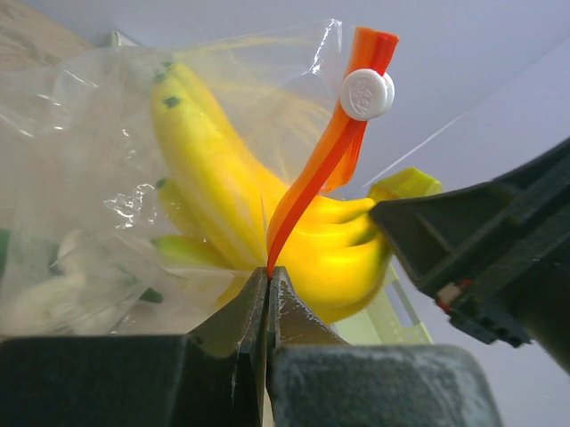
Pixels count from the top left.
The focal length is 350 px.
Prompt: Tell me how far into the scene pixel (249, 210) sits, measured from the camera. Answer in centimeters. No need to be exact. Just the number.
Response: 17

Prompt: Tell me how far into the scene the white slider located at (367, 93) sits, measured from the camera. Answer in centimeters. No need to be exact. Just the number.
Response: 11

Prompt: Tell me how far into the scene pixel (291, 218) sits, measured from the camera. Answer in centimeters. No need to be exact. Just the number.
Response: 14

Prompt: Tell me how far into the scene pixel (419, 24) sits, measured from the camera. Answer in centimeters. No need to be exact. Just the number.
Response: 61

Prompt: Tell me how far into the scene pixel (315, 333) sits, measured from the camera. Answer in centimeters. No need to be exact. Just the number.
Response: 8

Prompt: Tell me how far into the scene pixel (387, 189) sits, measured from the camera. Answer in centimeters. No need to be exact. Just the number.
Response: 25

